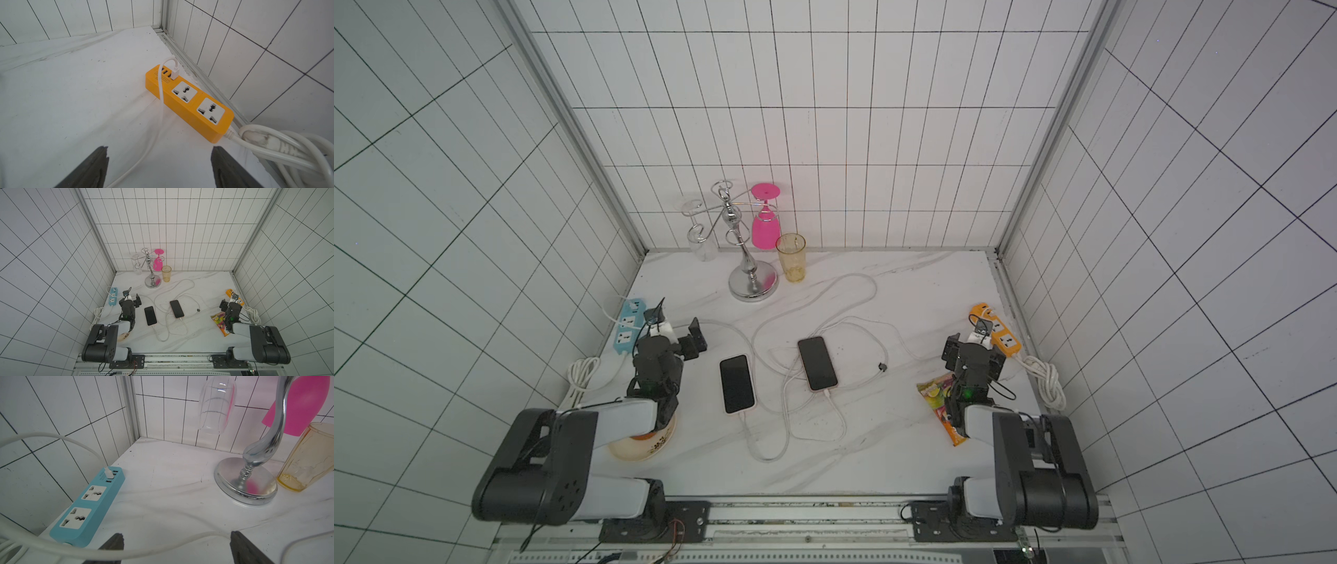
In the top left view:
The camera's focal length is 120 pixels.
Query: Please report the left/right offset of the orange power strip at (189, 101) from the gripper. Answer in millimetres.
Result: 45 millimetres right
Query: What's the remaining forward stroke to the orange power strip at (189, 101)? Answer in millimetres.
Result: about 109 millimetres
